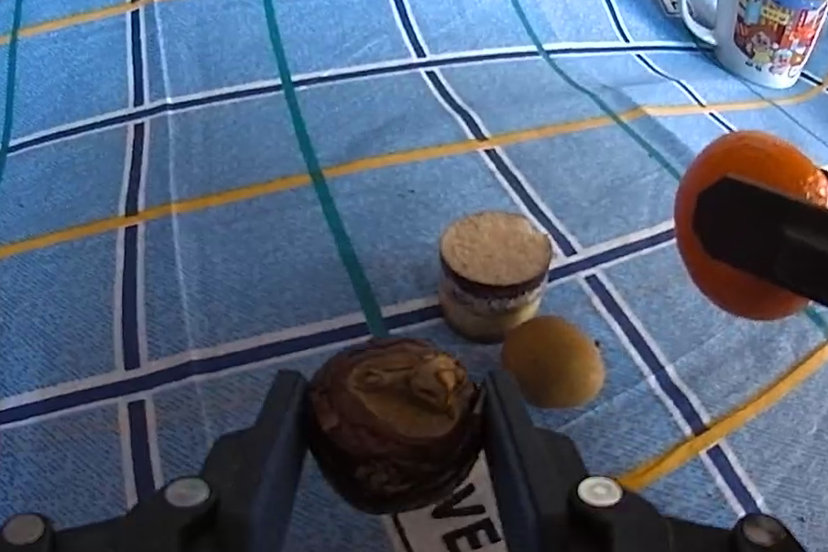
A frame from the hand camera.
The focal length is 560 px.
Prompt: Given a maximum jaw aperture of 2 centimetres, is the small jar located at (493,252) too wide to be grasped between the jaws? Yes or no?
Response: Yes

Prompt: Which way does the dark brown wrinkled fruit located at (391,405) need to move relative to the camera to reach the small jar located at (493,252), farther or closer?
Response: Farther

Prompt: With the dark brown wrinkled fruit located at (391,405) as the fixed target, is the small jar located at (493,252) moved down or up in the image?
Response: Down

